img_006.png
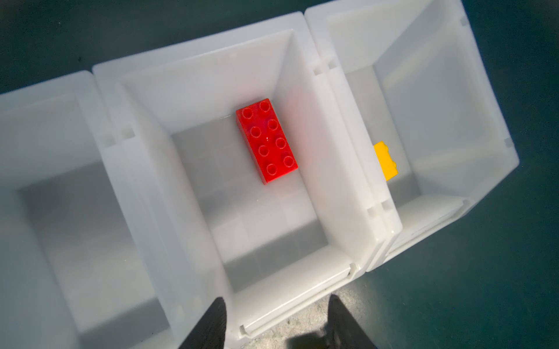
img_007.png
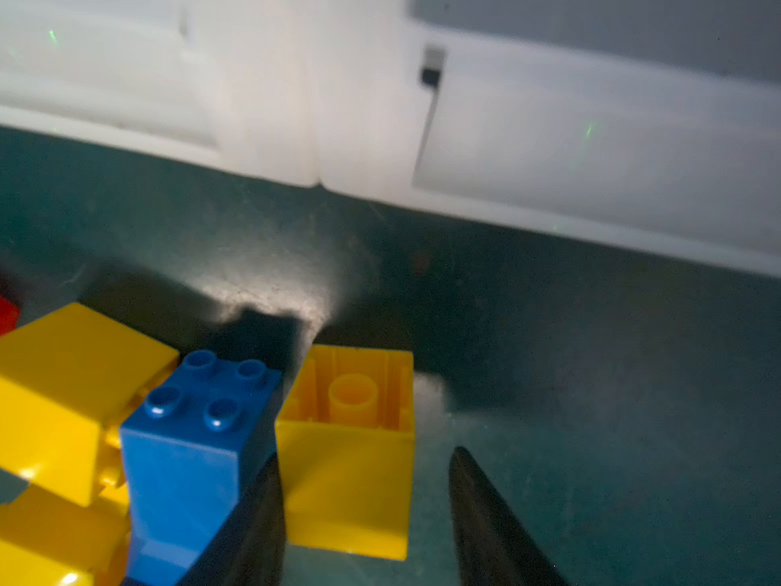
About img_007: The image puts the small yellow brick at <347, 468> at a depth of 3.0 inches.
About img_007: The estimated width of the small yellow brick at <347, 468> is 1.2 inches.
